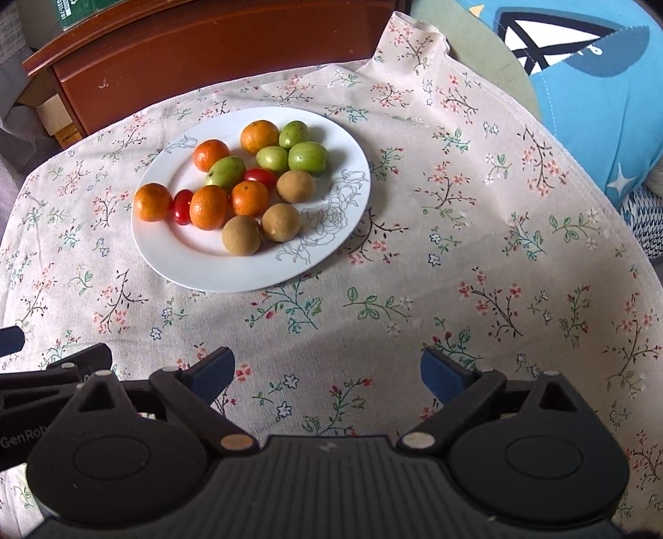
Estimate, in the real 3D scene, the distance from pixel x=194, y=147 to the dark wooden cabinet at x=187, y=54. Measure in meters.
0.141 m.
Range to the white plate at x=199, y=270? Measure in meters.
0.204 m.
For this image, determine the depth of pixel x=69, y=269. Measure in meters.
0.216 m.
Does the camera see the dark wooden cabinet at x=187, y=54 from a shorter distance than pixel x=406, y=416? (Y/N)
N.
When you look at this photo, can you tell me which of the two, pixel x=194, y=147 or pixel x=310, y=303, is positioned farther away from the camera that took it?
Pixel x=194, y=147.
Pixel x=445, y=112 is it farther from camera than pixel x=136, y=292? (Y/N)
Y.
